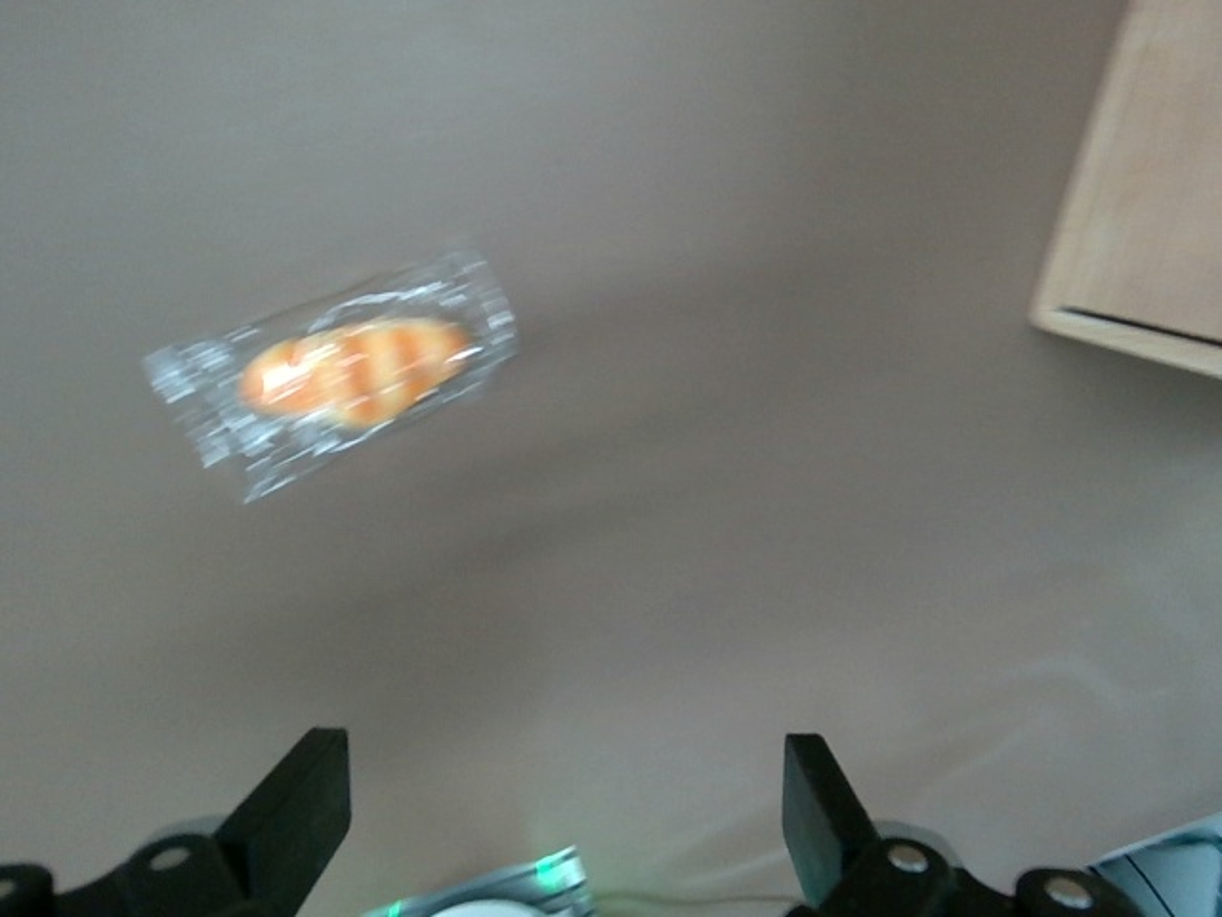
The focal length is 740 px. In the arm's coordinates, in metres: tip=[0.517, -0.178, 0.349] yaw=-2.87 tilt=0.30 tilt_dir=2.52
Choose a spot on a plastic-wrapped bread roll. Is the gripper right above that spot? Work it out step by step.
Plastic-wrapped bread roll: pixel (344, 371)
Spot straight below the gripper: (489, 342)
Error right in the picture ≈ -0.091 m
Error up in the picture ≈ -0.011 m
Picture right, in the arm's axes = (cos(yaw), sin(yaw)) = (cos(-2.87), sin(-2.87)) = (-0.963, -0.268)
Picture up, in the arm's axes = (-sin(yaw), cos(yaw)) = (0.268, -0.963)
Move = error right × picture right + error up × picture up = -0.091 × (-0.963, -0.268) + (-0.011) × (0.268, -0.963) = (0.085, 0.035) m
Target = tip + move = (0.517, -0.178) + (0.085, 0.035) = (0.602, -0.143) m
Length of the move = √(0.085² + 0.035²) = 0.092 m
Lined up (within 0.02 m)? 0.092 ≥ 0.02, so no
